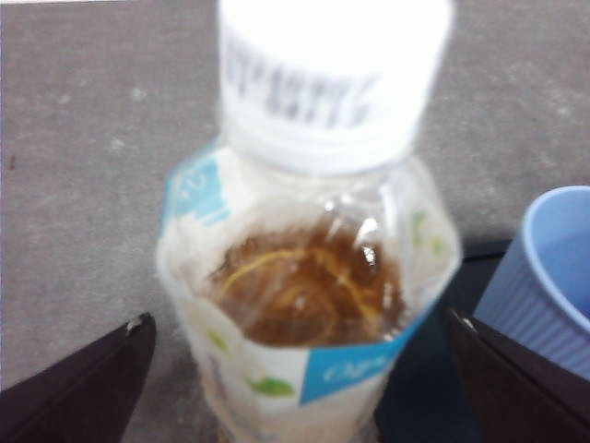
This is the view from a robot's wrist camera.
Of point (x=57, y=248) and the bottle at (x=309, y=278), which is a longer way from the camera?
point (x=57, y=248)
Is it point (x=290, y=38) or point (x=29, y=39) that's closer to the camera?
point (x=290, y=38)
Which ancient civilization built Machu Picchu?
The Inca built Machu Picchu in what is now Peru.
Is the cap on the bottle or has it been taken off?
The white cap is on the bottle.
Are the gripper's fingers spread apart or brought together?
Spread apart, so it's open.
Distance of the bottle at (x=309, y=278) relative to point (x=430, y=393)? (Unit: centimeters) Roughly is fine. Digits only.
14
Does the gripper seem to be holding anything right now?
No, its dark fingers are on either side of the bottle but do not appear to be gripping it.
Can you estimate how far point (x=29, y=39) is from point (x=57, y=248)? (Unit: centimeters) Roughly is fine. Digits only.
30
